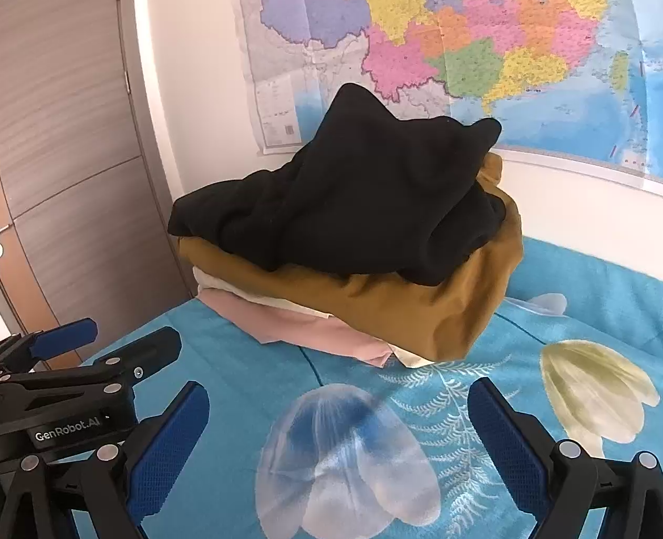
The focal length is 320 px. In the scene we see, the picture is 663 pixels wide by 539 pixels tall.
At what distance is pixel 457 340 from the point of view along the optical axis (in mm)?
180

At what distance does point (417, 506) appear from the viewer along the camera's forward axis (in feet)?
0.42

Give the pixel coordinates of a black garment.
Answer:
(352, 201)

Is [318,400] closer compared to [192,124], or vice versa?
[318,400]

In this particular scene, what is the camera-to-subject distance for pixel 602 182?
8.93 inches

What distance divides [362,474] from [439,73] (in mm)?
387

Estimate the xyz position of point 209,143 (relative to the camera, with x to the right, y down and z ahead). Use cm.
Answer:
(-33.3, -35.0, 80.4)

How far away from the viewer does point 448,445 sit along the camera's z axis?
0.16 m

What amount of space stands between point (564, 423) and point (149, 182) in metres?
1.40

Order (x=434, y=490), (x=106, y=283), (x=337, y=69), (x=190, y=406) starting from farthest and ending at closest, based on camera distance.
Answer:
(x=106, y=283), (x=337, y=69), (x=434, y=490), (x=190, y=406)

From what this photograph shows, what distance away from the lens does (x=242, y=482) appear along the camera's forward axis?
15.4 centimetres

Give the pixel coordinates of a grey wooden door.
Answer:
[63,164]

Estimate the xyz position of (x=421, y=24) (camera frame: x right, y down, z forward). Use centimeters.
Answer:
(10.2, -28.8, 28.9)

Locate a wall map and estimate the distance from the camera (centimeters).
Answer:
(494, 43), 24.5 centimeters

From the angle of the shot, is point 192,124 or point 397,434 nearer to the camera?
point 397,434

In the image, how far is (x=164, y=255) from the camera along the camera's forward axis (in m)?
1.29

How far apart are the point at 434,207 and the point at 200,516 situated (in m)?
0.22

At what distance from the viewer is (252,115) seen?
602 millimetres

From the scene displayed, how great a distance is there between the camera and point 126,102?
3.103 ft

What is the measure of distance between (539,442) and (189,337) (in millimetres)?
305
